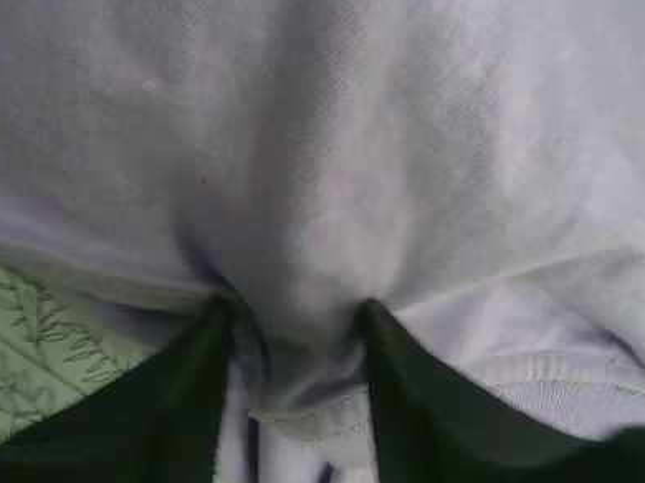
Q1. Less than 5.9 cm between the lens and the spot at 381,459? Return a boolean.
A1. false

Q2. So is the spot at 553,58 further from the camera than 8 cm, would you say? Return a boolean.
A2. true

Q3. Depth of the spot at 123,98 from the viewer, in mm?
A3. 93 mm or so.

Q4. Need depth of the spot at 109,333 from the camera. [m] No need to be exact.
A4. About 0.15 m from the camera.

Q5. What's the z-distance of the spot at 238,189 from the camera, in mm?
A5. Depth: 109 mm.

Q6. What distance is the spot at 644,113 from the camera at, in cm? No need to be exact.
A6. Roughly 13 cm.

